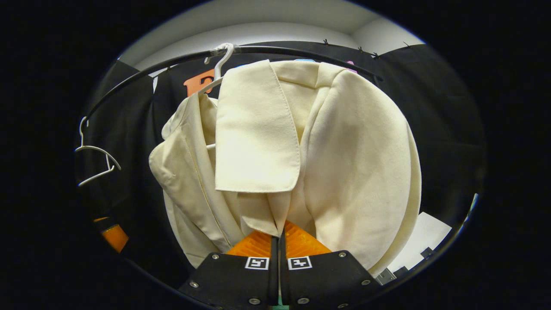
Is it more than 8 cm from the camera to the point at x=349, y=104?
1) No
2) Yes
2
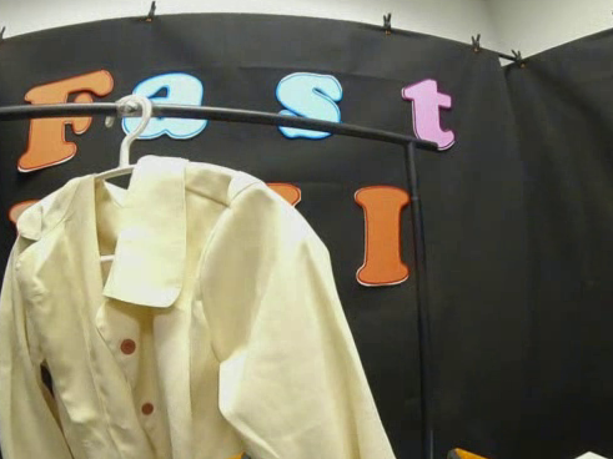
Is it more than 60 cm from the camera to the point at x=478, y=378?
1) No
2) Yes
2
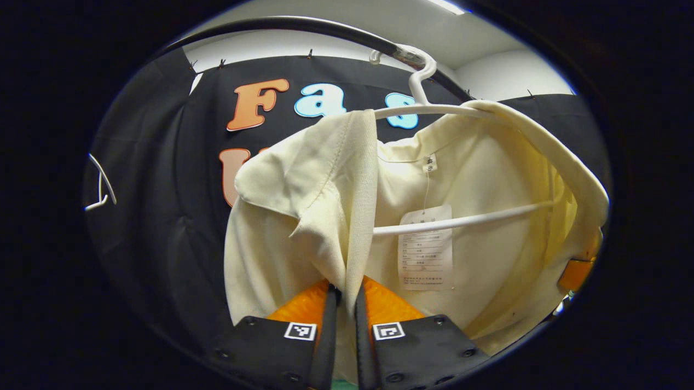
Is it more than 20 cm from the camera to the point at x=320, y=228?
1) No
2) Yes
1
